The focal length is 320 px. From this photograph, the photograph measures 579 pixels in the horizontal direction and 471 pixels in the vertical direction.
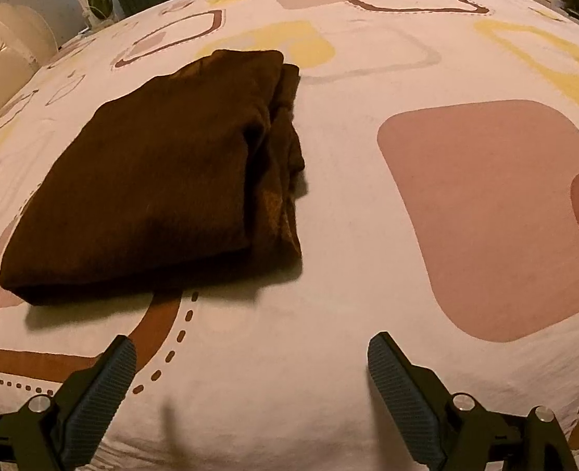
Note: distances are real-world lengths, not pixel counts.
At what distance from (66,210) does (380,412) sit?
8.20 inches

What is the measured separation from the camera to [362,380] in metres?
0.121

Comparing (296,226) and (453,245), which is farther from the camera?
(296,226)

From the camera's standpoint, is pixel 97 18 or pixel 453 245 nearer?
pixel 453 245

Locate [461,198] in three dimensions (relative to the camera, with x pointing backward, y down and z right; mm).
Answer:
(-167, -22, 100)

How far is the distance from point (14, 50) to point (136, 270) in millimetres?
1762

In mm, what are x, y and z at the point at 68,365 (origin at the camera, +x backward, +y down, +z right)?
(-146, 77, -130)

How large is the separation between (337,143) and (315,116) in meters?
0.042

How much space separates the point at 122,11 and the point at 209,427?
319.2cm

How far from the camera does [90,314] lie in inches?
6.55

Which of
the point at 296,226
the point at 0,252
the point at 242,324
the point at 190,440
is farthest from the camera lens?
the point at 0,252

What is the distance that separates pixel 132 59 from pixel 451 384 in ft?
2.279

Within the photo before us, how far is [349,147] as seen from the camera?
0.211 metres

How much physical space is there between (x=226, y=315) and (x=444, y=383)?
0.106 metres

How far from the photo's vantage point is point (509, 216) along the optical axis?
0.499ft

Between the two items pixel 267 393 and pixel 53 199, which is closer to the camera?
pixel 267 393

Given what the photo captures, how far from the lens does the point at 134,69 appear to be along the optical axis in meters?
0.464

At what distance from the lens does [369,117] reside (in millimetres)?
228

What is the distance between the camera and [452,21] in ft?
1.109

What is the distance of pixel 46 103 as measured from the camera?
57.0 cm

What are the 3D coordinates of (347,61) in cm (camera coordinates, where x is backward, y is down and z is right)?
(-29.6, -18.0, 6.4)

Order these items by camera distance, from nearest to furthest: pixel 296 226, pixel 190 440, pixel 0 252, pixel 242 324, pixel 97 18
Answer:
1. pixel 190 440
2. pixel 242 324
3. pixel 296 226
4. pixel 0 252
5. pixel 97 18

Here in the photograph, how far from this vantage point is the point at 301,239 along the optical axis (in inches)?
6.75
